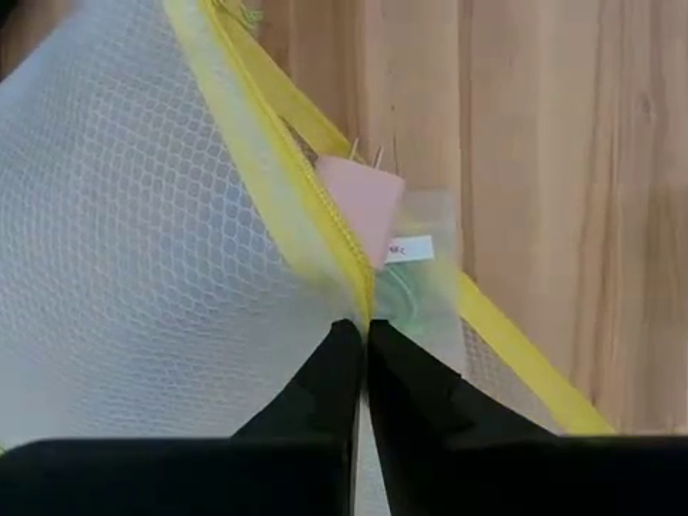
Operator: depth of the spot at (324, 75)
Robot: 23.4 cm.
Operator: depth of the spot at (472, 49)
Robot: 24.7 cm.
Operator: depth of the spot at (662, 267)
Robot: 27.1 cm.
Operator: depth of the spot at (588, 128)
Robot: 26.0 cm.
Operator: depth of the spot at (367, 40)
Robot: 23.7 cm.
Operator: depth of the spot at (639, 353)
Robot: 27.2 cm.
